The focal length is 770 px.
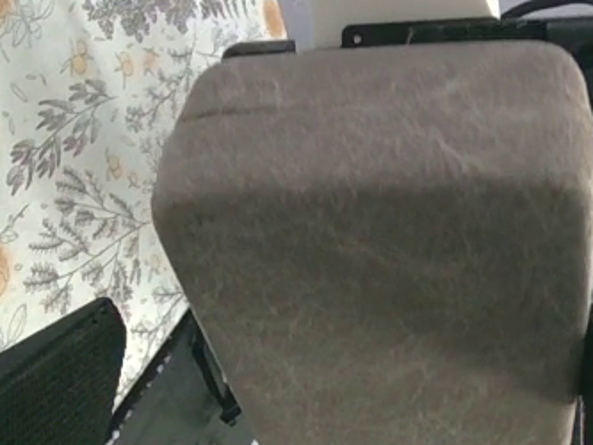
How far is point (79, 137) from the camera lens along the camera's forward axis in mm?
440

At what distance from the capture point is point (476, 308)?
0.116 m

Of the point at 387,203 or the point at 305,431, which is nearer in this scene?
the point at 387,203

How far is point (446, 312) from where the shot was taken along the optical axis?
0.118 m

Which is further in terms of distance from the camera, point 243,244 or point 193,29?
point 193,29

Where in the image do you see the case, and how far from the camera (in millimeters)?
(385, 298), 117 millimeters

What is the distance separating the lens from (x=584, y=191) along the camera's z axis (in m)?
0.099

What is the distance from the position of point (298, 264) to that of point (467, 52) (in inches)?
1.60

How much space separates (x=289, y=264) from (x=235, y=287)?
1.1 cm

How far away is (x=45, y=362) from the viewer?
114mm

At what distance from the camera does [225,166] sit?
0.356ft

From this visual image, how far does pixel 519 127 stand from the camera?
0.101 metres

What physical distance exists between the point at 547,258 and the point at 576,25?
0.122 metres

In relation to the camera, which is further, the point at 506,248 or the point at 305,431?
the point at 305,431

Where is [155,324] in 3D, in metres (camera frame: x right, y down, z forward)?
(-0.086, 0.064, 0.488)

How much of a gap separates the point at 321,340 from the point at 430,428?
0.112 ft

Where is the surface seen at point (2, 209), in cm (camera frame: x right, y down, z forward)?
(-14.0, -0.6, 38.0)

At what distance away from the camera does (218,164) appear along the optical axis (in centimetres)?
10.9
